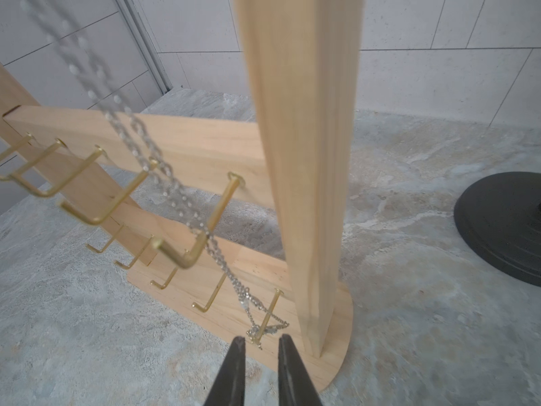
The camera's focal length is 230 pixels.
How far away does the jewelry display stand at column 300, row 176 sit from the point where this was shot? Give it in inches.
2.0 inches
Between pixel column 57, row 144 and the jewelry display stand at column 300, row 176, what's the distance? Give it in inches.
5.8 inches
distance camera pixel column 367, row 332
Give it in inches.
7.7 inches
What distance is pixel column 57, row 144 from the camera at? Give it in inches.
4.8 inches
